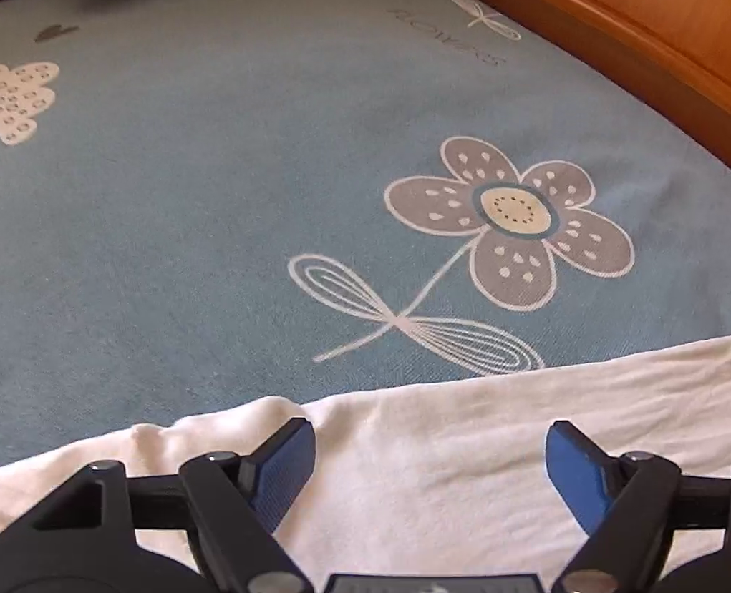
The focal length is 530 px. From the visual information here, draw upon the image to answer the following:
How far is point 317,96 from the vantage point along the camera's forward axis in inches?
14.14

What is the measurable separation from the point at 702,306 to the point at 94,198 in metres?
0.368

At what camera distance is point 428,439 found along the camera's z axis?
0.206m

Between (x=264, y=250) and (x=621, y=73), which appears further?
(x=621, y=73)

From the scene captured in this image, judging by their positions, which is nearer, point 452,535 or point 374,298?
point 452,535

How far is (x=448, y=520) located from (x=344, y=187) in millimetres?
192

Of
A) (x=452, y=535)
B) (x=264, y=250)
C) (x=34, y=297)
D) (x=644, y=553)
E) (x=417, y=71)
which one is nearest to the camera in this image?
(x=644, y=553)

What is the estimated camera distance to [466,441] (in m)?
0.208

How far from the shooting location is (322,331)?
236 mm

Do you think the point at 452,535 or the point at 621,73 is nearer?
the point at 452,535

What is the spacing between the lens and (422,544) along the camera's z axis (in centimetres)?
17.6

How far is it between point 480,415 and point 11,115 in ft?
1.134

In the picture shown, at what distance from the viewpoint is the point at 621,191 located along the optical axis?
14.08 inches

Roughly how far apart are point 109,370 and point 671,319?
0.982ft

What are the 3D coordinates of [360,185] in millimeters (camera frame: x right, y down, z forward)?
(-4, -64, 306)

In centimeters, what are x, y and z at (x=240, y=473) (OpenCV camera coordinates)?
(-2.6, 3.6, 10.3)

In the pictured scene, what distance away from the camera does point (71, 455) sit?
6.59 inches

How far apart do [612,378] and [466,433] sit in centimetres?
8.7

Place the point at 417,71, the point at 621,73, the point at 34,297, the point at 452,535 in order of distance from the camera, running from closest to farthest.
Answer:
1. the point at 452,535
2. the point at 34,297
3. the point at 417,71
4. the point at 621,73

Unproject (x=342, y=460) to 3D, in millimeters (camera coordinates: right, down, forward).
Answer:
(-9, 61, 194)

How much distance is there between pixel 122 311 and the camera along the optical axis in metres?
0.220

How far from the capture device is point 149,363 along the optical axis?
0.681 ft

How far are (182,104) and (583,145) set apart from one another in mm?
304
